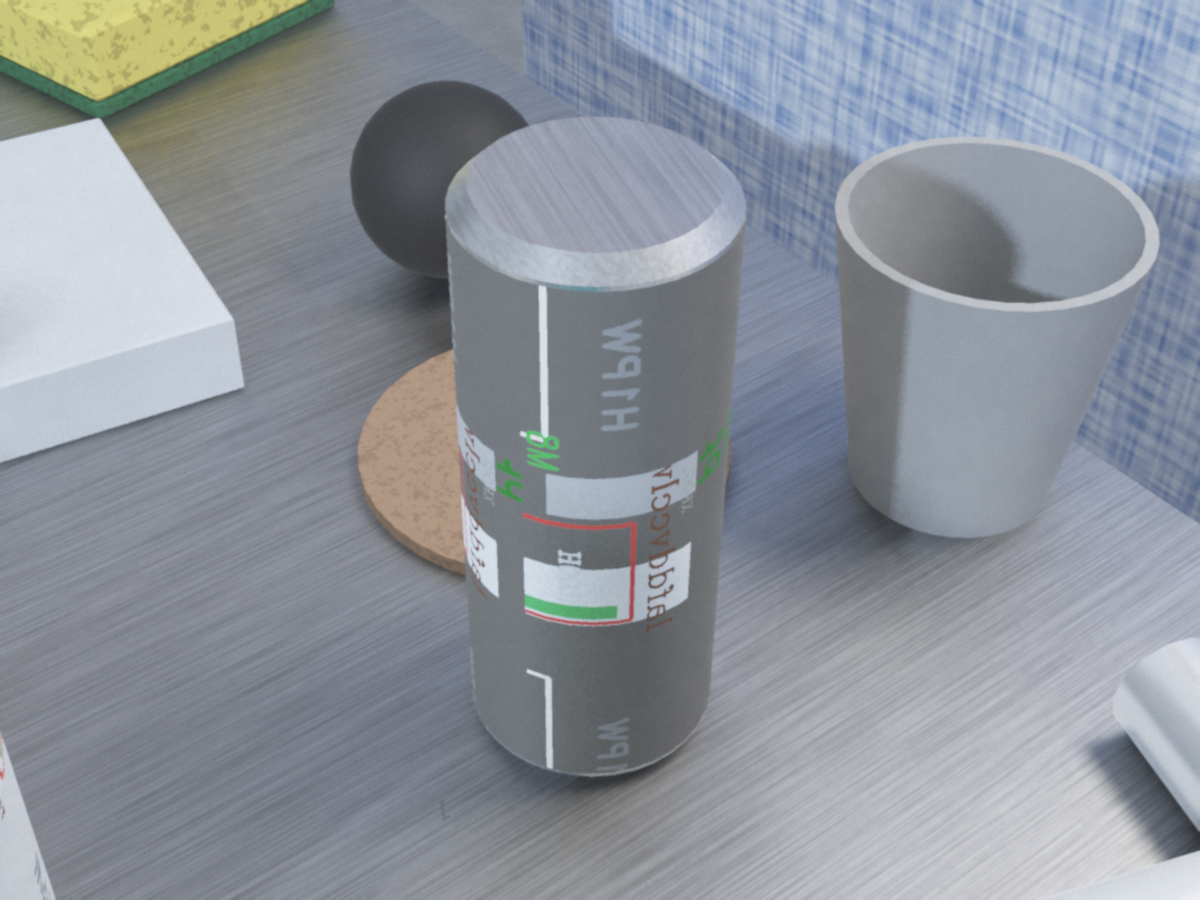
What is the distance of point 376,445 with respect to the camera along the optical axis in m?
0.447

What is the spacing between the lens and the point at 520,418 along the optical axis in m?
0.306

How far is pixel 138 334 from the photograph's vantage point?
44.9 cm

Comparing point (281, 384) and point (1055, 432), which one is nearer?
point (1055, 432)

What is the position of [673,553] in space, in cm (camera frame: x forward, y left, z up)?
(33.0, -1.4, -2.0)

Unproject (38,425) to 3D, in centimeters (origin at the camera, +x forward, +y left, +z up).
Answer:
(44.5, 14.5, 0.6)

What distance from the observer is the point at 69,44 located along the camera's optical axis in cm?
56.8

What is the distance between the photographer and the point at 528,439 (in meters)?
0.308

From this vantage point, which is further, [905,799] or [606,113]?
[606,113]

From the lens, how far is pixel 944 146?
424 mm

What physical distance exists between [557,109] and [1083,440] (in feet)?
0.890

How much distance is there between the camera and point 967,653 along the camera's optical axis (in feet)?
1.309

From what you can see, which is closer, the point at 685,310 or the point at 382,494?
the point at 685,310

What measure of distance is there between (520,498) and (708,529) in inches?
1.59

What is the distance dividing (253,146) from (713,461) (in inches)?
11.73

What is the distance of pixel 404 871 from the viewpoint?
0.351m

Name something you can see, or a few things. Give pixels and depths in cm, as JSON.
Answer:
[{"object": "cup", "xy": [966, 368], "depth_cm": 38.5}]

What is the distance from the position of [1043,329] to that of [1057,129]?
0.308 m
